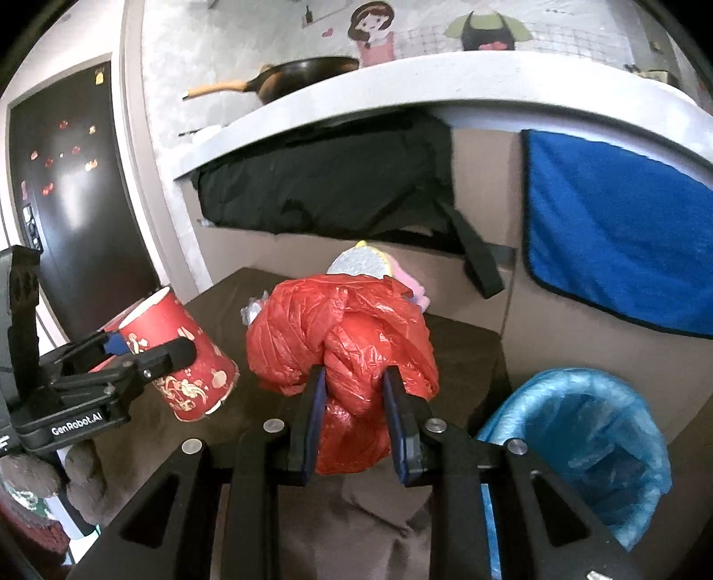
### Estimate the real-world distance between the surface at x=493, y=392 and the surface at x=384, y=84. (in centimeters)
Straight line: 38.0 centimeters.

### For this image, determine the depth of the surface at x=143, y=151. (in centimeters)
Depth: 57.6 centimeters.

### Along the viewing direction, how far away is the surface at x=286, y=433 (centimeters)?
It's roughly 7.5 centimeters from the lens.

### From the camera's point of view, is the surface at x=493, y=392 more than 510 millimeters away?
no

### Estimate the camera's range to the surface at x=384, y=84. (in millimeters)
Its depth is about 226 millimeters.

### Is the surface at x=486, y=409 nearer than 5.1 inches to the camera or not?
no

